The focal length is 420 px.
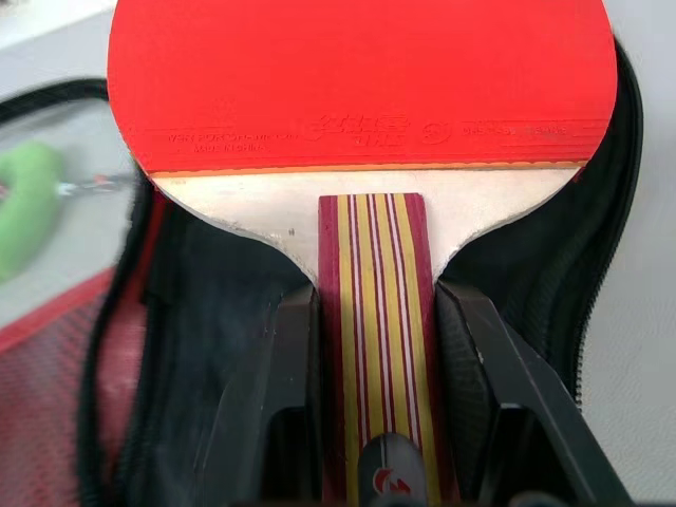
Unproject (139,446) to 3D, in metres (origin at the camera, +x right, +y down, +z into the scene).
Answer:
(-0.059, 0.059, 0.125)

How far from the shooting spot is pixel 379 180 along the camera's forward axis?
10.6 cm

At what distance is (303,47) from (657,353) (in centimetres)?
13.4

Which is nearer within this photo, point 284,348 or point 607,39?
point 284,348

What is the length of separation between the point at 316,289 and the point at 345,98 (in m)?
0.05

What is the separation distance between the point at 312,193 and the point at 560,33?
0.08m

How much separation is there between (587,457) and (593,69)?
0.340 feet

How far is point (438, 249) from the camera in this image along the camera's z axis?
0.10 m

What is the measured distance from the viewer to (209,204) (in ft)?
0.35

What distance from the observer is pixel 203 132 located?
0.11m

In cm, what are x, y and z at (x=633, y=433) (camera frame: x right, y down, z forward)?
(8.2, 5.0, 11.2)

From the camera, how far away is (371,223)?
0.316 feet

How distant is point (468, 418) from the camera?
6.6 cm

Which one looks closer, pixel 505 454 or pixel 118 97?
pixel 505 454

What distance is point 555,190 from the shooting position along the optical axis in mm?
107

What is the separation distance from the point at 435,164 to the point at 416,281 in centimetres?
3.7

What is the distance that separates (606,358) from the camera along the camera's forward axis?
121 mm

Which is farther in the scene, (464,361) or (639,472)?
(639,472)

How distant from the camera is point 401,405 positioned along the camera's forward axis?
0.08 metres

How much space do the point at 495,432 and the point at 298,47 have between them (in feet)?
0.34

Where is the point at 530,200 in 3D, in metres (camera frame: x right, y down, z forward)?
(0.051, -0.014, 0.105)
